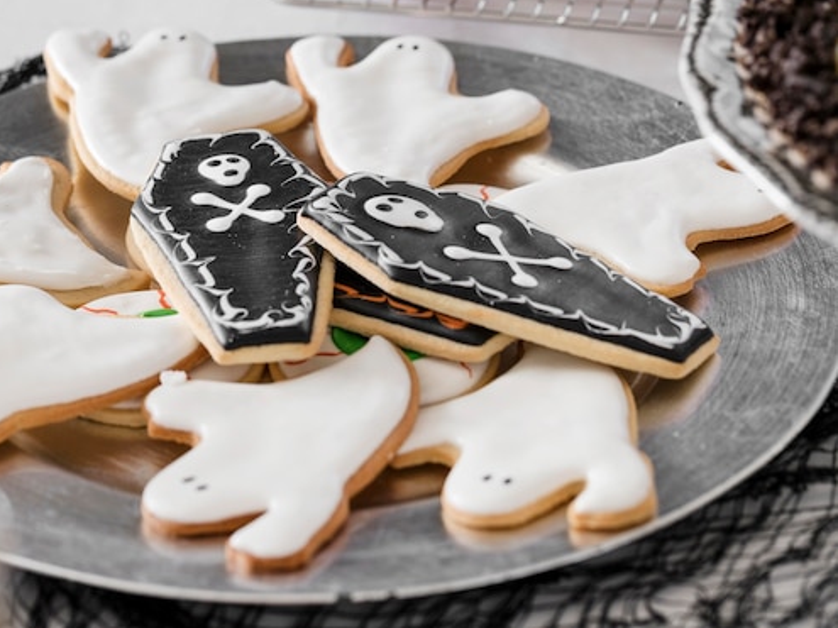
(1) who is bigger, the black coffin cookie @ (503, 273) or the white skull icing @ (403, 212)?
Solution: black coffin cookie
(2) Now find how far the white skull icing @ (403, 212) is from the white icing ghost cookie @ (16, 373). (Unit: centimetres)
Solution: 10.1
